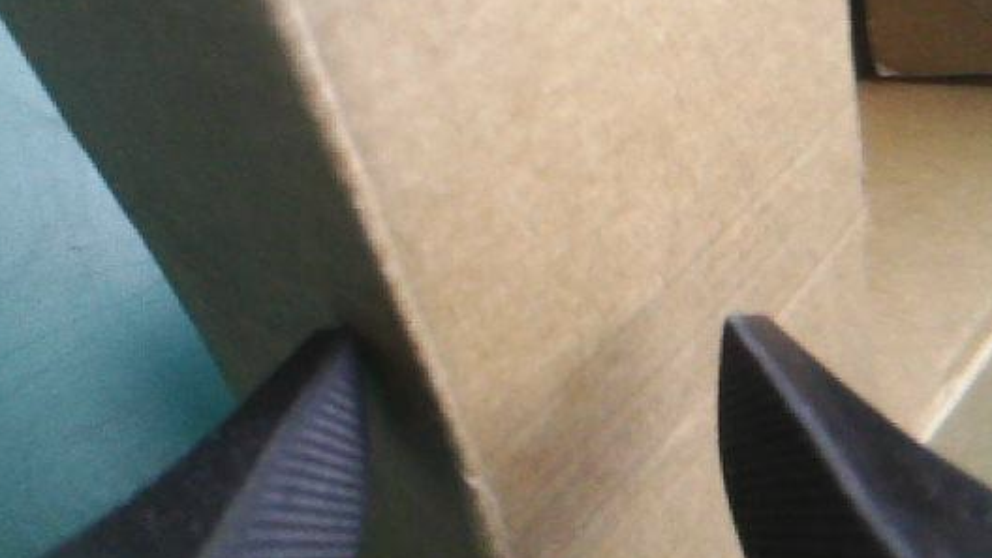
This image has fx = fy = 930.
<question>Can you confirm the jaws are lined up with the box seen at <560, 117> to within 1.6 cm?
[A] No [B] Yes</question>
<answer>A</answer>
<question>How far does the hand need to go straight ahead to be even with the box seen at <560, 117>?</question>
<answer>13 mm</answer>
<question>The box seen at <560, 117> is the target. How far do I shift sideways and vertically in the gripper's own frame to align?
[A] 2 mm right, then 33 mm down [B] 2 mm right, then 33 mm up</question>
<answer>B</answer>
